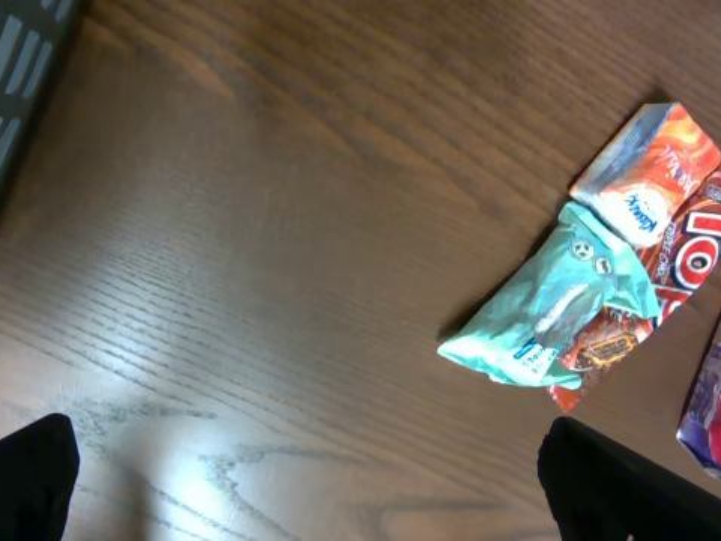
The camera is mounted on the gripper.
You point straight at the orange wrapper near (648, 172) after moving 19.9 centimeters right and 0.1 centimeters up.
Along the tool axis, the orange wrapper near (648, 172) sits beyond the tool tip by 20.6 centimeters.
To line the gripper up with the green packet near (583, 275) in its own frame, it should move 16.2 centimeters right and 5.4 centimeters down.
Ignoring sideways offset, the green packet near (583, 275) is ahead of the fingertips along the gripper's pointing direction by 18.1 centimeters.
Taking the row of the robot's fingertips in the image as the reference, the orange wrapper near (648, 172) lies above it.
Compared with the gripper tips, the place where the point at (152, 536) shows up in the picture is lower.
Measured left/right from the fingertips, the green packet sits 16.2 centimeters right.
